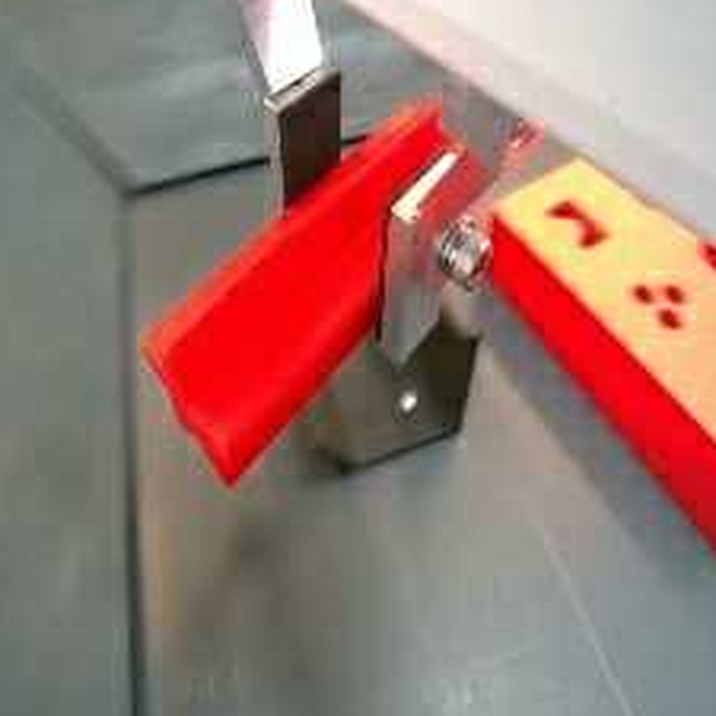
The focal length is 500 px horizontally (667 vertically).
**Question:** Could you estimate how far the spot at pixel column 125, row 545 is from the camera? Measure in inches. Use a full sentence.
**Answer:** The distance between the lens and the spot at pixel column 125, row 545 is 11.5 inches.

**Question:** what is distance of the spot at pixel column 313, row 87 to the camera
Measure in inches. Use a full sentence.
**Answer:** The range from the camera to the spot at pixel column 313, row 87 is 5.1 inches.

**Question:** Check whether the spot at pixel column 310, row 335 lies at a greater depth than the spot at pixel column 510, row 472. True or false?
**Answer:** False.

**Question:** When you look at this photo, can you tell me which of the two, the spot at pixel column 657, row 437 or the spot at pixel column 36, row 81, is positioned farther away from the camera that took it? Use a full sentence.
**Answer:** Measured from the camera, the farther of the spot at pixel column 657, row 437 and the spot at pixel column 36, row 81 is the spot at pixel column 36, row 81.

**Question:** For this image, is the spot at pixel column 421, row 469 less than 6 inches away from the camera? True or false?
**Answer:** False.

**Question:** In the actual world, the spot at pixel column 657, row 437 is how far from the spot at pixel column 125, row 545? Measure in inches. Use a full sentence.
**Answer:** Taking depth into account, the spot at pixel column 657, row 437 and the spot at pixel column 125, row 545 are 13.2 inches apart.

